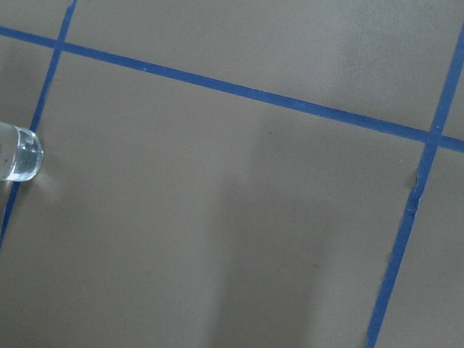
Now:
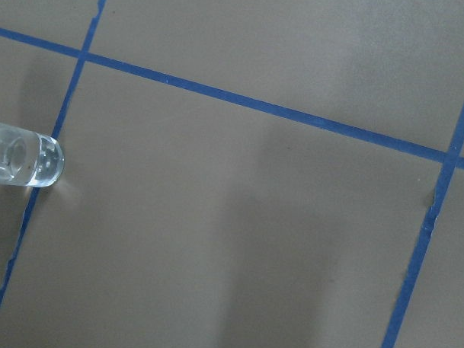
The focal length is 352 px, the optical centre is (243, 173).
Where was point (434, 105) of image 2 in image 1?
[416, 84]
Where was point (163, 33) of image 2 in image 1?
[139, 19]
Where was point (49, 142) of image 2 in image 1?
[28, 134]
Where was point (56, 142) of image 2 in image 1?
[35, 134]
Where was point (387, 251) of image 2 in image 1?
[371, 234]
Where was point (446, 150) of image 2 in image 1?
[428, 129]
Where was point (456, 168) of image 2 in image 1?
[439, 147]
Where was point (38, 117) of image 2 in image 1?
[16, 110]
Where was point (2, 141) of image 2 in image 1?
out of view
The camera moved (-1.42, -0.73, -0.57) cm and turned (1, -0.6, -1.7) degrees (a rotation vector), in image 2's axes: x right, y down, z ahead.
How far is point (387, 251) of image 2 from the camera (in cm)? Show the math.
Match in image 1: (371, 234)
Lens distortion: small
Corrected for the turn = (371, 234) rotated by (-1, 0.6, 1.7) degrees = (374, 244)
Disparity in x = 374 − 387 = -13 px
Pixels from centre = 374 − 243 = 131 px
Depth = (focal length × move right − pixels from centre × move ahead) ÷ disparity = (352 × (-1.42) − 131 × (-0.57)) ÷ (-13) = (-499.84 − (-74.67)) ÷ (-13) = -425.17 ÷ (-13) = 32.7 cm
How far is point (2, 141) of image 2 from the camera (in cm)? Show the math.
Match in image 1: out of view, so can't triangulate
Depth by eye ≈ 33.0 cm
